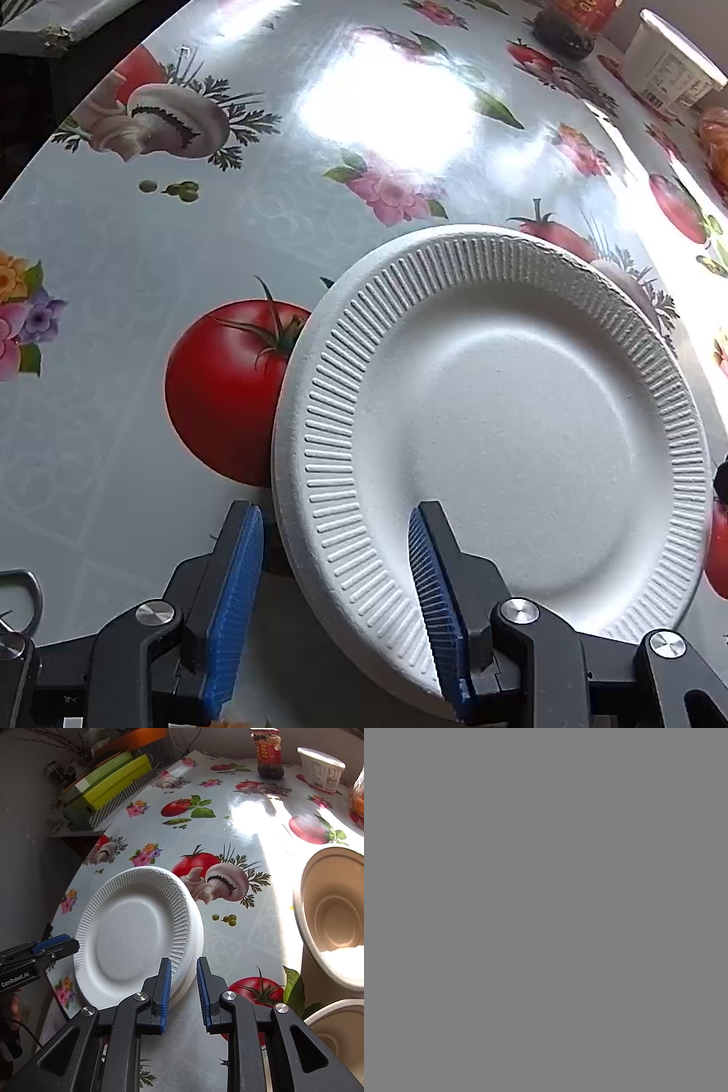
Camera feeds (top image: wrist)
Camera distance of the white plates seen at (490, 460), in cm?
Roughly 16.6 centimeters.

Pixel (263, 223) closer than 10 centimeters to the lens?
No.

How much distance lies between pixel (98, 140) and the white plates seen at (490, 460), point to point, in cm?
Roughly 20.8 centimeters.

